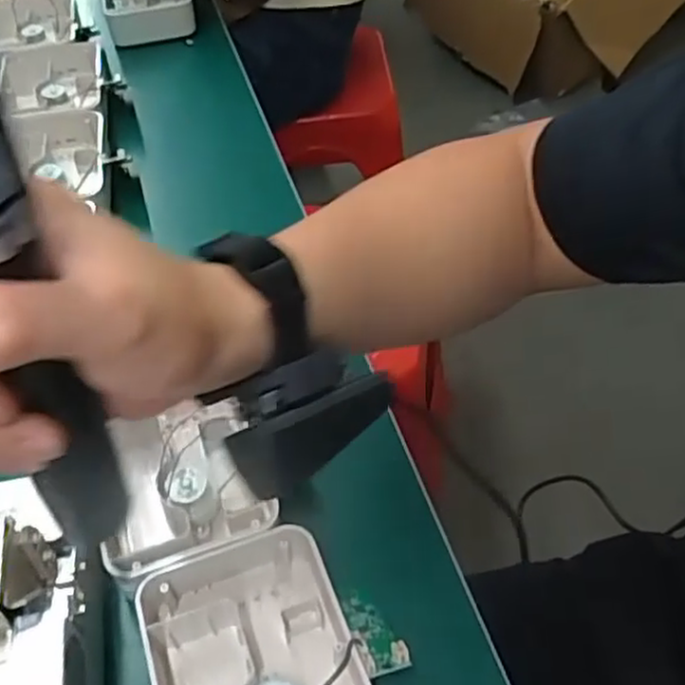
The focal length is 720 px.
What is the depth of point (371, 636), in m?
0.37
